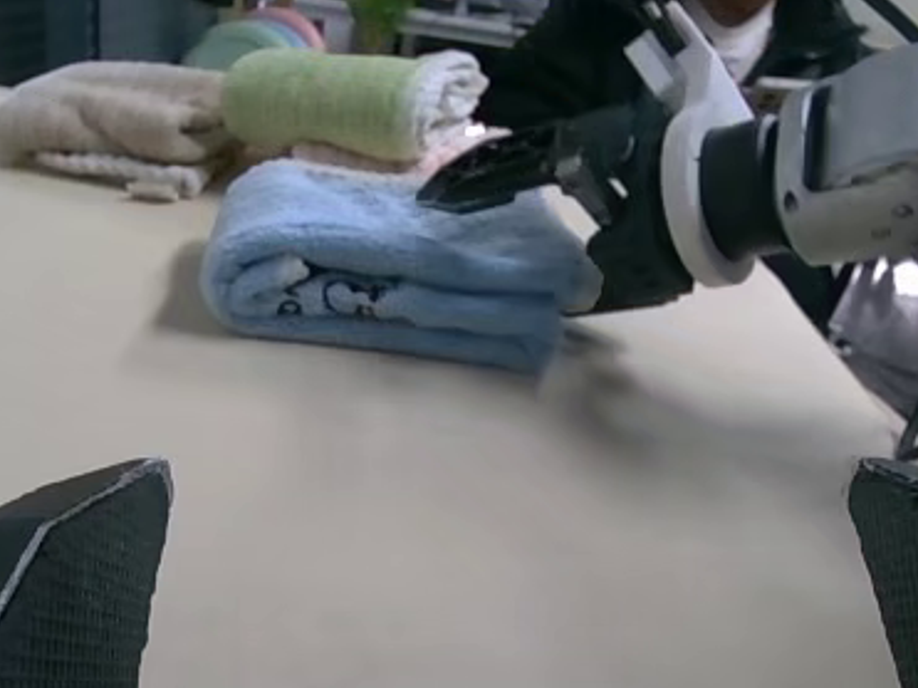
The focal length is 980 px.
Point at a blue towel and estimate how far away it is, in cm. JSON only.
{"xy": [325, 256], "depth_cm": 36.7}
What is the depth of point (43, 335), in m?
0.344
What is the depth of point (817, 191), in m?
0.311
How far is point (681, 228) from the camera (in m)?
0.340
